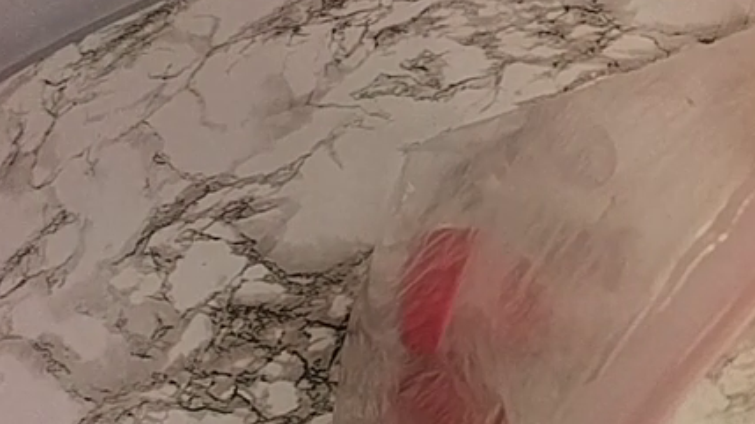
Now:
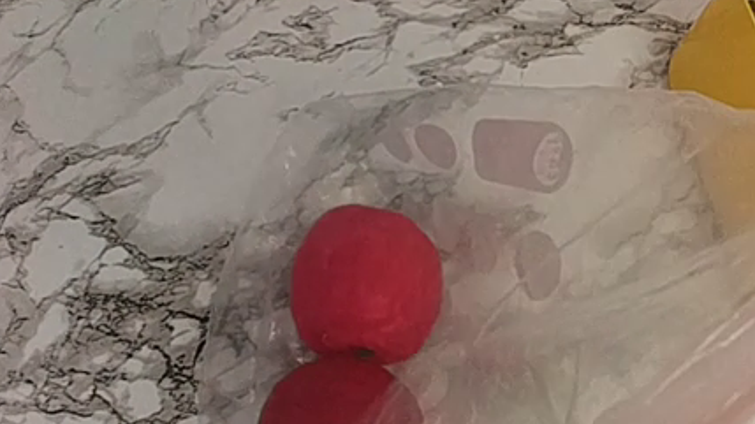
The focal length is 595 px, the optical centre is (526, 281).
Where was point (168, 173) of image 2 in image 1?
[303, 200]
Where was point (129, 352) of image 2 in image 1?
[269, 357]
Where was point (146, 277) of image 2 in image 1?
[286, 290]
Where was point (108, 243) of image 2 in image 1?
[249, 261]
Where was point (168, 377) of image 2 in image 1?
[305, 378]
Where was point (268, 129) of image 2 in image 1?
[393, 161]
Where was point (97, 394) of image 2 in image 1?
[238, 394]
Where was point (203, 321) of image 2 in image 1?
[338, 329]
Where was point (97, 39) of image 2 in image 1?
[229, 81]
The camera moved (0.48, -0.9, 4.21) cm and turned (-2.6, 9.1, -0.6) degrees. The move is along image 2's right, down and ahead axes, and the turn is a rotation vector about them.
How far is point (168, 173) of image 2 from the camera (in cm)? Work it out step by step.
Same point in image 1: (303, 200)
Lens distortion: too large to triangulate
Depth ≈ 29.6 cm
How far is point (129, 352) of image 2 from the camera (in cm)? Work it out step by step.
Same point in image 1: (269, 357)
Lens distortion: too large to triangulate
Depth ≈ 27.4 cm
